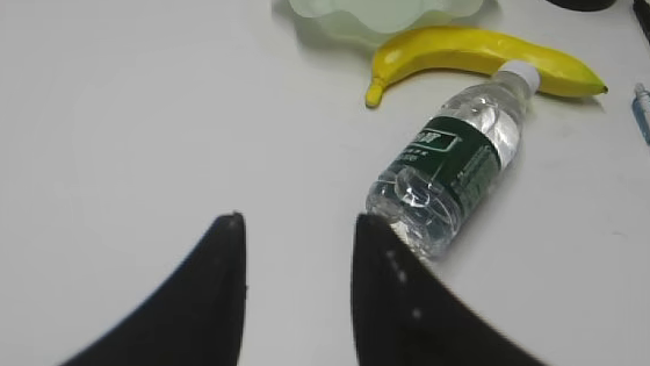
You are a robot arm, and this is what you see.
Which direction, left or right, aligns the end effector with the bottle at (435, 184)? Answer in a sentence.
For the bottle at (435, 184), it's right.
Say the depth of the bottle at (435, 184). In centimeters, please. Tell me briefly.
Looks like 35.0 cm.
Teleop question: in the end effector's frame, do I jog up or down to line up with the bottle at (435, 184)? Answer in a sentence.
You'd move down.
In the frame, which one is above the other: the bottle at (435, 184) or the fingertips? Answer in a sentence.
The bottle at (435, 184) appears above the fingertips in the frame.
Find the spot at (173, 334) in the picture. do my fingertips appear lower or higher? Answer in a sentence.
In the picture, the fingertips appear higher than the spot at (173, 334).
